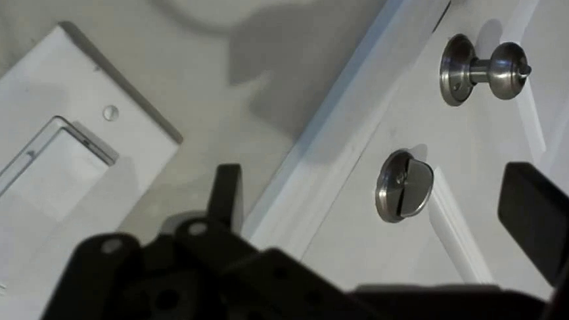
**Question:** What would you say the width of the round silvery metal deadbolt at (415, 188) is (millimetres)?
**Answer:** 47 mm

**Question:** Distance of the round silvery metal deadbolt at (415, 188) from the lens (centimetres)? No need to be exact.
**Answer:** 40 cm

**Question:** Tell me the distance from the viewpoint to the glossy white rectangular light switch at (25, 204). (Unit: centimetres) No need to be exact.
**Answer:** 19 cm

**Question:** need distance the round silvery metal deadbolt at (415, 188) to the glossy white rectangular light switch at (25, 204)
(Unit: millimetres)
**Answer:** 299 mm

